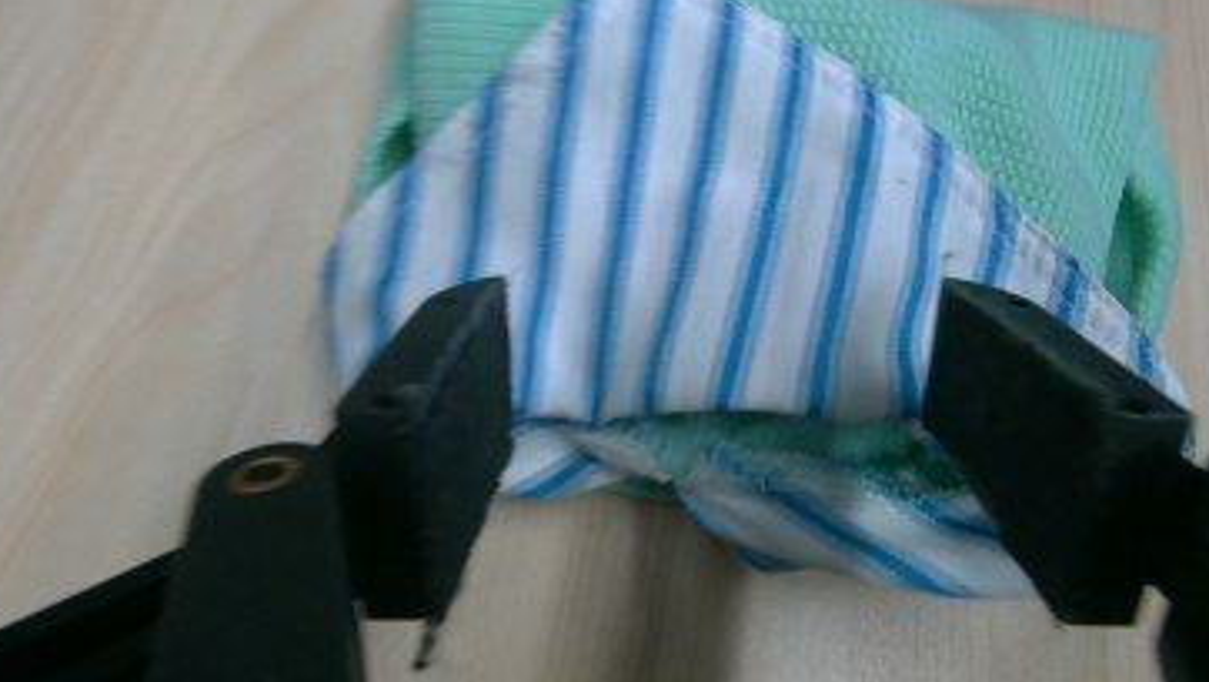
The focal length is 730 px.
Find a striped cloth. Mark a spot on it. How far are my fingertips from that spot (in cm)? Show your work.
Where the fingertips would meet: pixel (720, 332), depth ≈ 11.4 cm
Striped cloth: pixel (723, 212), depth ≈ 12.4 cm
Forward = object depth − fingertip depth = 12.4 − 11.4 = 1.0 cm
Right of the fingertips ≈ 0.1 cm
Down from the fingertips ≈ -2.0 cm
Total distance = √(forward² + right² + down²) = √(1.0² + 0.1² + (-2.0)²) = 2.2 cm
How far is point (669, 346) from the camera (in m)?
0.125
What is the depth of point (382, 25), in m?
0.175
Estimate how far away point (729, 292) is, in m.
0.124
